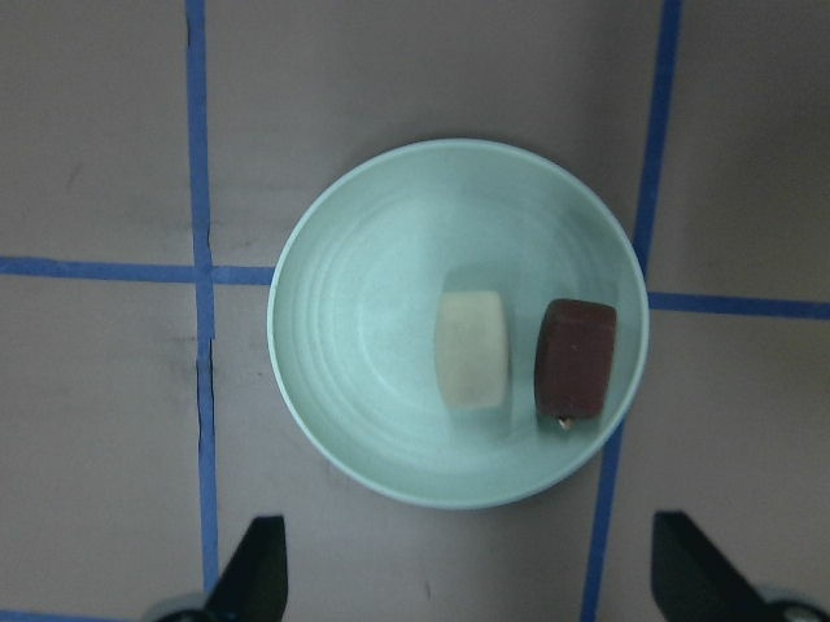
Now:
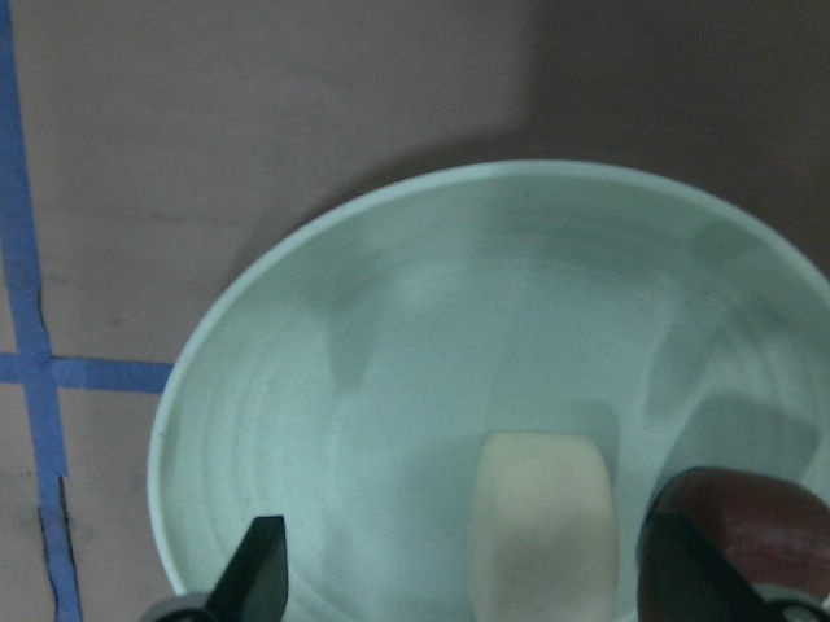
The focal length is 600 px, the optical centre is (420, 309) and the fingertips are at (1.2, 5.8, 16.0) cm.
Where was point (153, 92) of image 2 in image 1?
[267, 126]
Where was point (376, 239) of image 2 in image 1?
[377, 187]
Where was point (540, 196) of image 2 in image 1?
[453, 160]
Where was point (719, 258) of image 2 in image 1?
[548, 190]
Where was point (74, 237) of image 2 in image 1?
[228, 200]
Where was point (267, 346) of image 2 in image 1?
[324, 250]
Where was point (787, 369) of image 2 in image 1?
[595, 250]
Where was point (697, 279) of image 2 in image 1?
[540, 203]
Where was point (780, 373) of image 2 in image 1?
[592, 252]
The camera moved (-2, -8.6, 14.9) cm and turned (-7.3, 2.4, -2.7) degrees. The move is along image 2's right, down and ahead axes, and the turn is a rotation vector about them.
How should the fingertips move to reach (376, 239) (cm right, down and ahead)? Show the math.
Match in image 1: (377, 187)
Lens distortion: small
With the camera's turn undone = (377, 187) rotated by (7.3, -2.4, 2.7) degrees = (358, 102)
Parallax in y = 102 - 239 = -137 px
Pixels from centre = 102 - 309 = -207 px
Depth = (focal length * move down - pixels from centre * move ahead) / parallax = (600 * (-8.6) - (-207) * 14.9) / (-137) = (-5160 - (-3084.3)) / (-137) = -2075.7 / (-137) = 15.2 cm
Right of the camera = (x - centre x) * depth / focal length = (376 - 420) * 15.2 / 600 = -1.1 cm
Down from the camera = (y - centre y) * depth / focal length = (239 - 309) * 15.2 / 600 = -1.8 cm
From the fingertips = (right, down, depth) - fingertips = (-1.1, -1.8, 15.2) - (1.2, 5.8, 16.0) = (-2.3, -7.6, -0.8) cm
Between the fingers? no
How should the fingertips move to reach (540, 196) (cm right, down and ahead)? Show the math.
Match in image 1: (453, 160)
Lens distortion: small
With the camera's turn undone = (453, 160) rotated by (7.3, -2.4, 2.7) degrees = (438, 77)
Parallax in y = 77 - 196 = -119 px
Pixels from centre = 77 - 309 = -232 px
Depth = (focal length * move down - pixels from centre * move ahead) / parallax = (600 * (-8.6) - (-232) * 14.9) / (-119) = (-5160 - (-3456.8)) / (-119) = -1703.2 / (-119) = 14.3 cm
Right of the camera = (x - centre x) * depth / focal length = (540 - 420) * 14.3 / 600 = 2.9 cm
Down from the camera = (y - centre y) * depth / focal length = (196 - 309) * 14.3 / 600 = -2.7 cm
From the fingertips = (right, down, depth) - fingertips = (2.9, -2.7, 14.3) - (1.2, 5.8, 16.0) = (1.7, -8.5, -1.7) cm
Between the fingers? no
